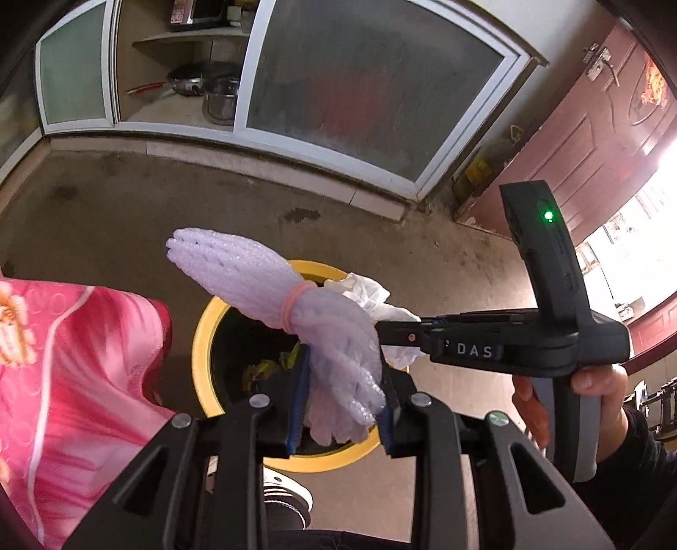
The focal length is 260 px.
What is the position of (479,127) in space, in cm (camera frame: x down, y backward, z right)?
(-41.5, -50.5, 36.7)

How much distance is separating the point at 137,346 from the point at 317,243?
0.593m

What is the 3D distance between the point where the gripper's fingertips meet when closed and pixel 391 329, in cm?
6.1

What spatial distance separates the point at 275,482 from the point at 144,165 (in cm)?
101.6

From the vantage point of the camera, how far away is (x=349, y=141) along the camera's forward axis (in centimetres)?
64.8

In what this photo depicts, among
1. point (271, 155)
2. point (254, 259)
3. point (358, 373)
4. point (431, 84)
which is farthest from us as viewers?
point (271, 155)

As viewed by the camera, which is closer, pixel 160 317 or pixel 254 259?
pixel 254 259

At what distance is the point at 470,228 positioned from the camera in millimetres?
1079

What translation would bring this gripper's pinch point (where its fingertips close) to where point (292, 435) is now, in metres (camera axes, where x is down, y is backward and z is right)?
(0.009, 0.063, -0.013)

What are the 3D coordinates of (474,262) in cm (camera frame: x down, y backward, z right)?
(-10.5, -96.7, 56.7)

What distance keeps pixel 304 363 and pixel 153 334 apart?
21.9 cm

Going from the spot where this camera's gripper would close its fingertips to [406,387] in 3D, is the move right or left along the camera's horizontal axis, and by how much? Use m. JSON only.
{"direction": "right", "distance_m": 0.025}

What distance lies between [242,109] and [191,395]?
72.4cm

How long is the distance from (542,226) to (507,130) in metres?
1.211

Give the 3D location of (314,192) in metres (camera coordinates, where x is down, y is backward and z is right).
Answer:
(-0.320, -0.824, -0.076)

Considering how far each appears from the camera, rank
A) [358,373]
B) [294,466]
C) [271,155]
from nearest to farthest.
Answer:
[358,373] → [294,466] → [271,155]

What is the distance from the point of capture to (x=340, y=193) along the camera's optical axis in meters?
0.818

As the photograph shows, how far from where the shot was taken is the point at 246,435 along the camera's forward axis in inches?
2.38

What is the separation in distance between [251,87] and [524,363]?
753 millimetres

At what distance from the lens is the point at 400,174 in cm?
72.4

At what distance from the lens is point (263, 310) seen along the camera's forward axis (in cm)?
11.8

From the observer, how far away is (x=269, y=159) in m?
0.715

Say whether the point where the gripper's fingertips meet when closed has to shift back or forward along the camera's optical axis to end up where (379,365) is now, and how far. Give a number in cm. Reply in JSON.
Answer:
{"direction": "back", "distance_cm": 2.9}

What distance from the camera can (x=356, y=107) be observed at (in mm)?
552

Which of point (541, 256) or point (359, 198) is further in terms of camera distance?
point (359, 198)

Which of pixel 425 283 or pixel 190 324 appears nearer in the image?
pixel 190 324

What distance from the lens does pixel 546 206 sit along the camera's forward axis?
0.324ft
